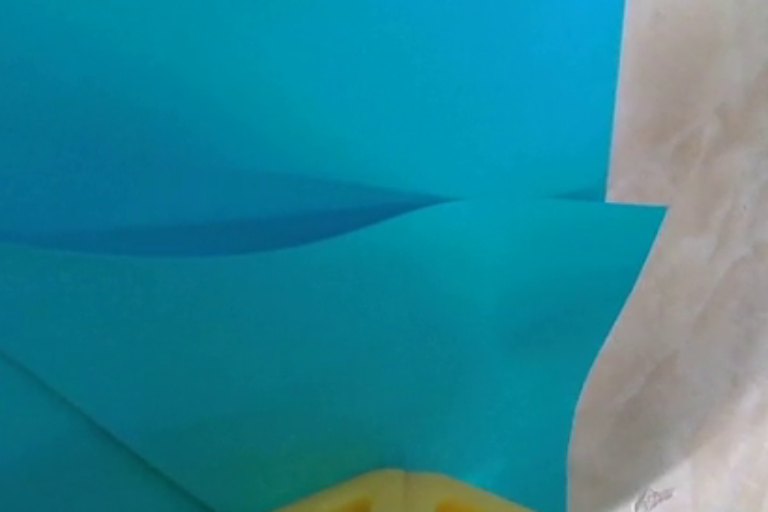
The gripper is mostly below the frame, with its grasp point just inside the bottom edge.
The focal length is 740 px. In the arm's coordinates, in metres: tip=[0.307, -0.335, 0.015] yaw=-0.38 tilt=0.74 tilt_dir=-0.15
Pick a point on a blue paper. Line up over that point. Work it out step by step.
Blue paper: pixel (212, 83)
Going straight down, the gripper lands at: (395, 501)
Offset right in the image: about -0.021 m
Offset up in the image: about 0.054 m
Image right, in the arm's axes = (cos(yaw), sin(yaw)) = (cos(-0.38), sin(-0.38)) = (0.929, -0.371)
Image up, in the arm's axes = (-sin(yaw), cos(yaw)) = (0.371, 0.929)
Move = offset right * image right + offset up * image up = -0.021 * (0.929, -0.371) + 0.054 * (0.371, 0.929) = (0.001, 0.058) m
Target = tip + move = (0.307, -0.335) + (0.001, 0.058) = (0.308, -0.277) m
Length of the move = sqrt(0.001^2 + 0.058^2) = 0.058 m
Lined up already (within 0.02 m)? 0.058 >= 0.02, so no
